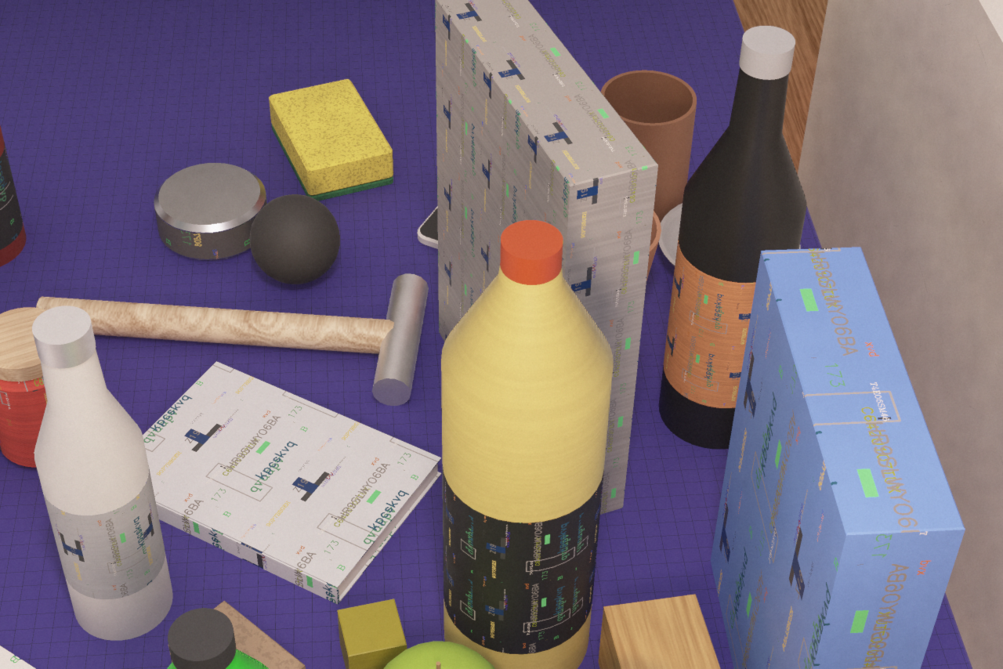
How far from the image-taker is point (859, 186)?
156.8 cm

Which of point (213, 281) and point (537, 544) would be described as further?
point (213, 281)

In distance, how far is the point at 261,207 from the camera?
4.081 ft

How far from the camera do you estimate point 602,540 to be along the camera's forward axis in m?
1.049

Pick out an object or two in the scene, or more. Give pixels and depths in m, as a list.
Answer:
- sponge (331, 140): 1.303 m

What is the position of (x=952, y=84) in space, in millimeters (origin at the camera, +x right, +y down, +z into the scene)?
(360, -200, 1306)

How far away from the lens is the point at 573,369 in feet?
2.640

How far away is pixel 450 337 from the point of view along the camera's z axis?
0.835m

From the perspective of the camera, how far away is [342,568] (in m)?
1.009

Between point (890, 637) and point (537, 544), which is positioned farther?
point (537, 544)

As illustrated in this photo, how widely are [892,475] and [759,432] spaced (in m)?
0.143

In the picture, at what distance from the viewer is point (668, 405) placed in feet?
3.646

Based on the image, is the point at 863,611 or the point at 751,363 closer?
the point at 863,611

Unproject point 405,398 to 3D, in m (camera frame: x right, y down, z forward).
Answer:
(-0.066, 0.044, 1.129)

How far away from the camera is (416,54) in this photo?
145.7 cm

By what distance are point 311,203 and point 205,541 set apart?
280 mm

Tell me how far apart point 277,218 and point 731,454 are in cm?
40.3

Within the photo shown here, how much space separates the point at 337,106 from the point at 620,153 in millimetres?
502
